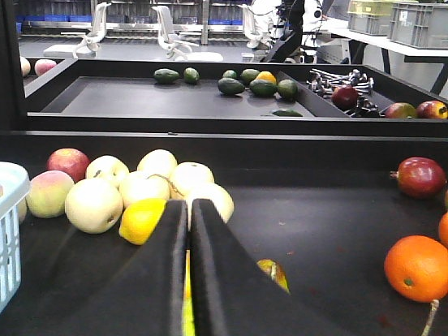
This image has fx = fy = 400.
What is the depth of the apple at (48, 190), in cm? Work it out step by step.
Physical size ≈ 8.0 cm
Edge pixels: (39, 217), (56, 170)
Size in the image = √((56 - 39)² + (217 - 170)²) = 50 px
Depth = focal length · physical size / size in the image = 400 · 8.0 / 50 = 64.0 cm
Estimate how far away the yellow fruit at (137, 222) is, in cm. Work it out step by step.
Physical size ≈ 6.6 cm
Edge pixels: (129, 240), (150, 198)
Size in the image = √((150 - 129)² + (240 - 198)²) = 47 px
Depth = focal length · physical size / size in the image = 400 · 6.6 / 47 = 56.2 cm
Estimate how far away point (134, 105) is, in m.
1.25
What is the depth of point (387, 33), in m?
2.62
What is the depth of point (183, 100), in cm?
131.7
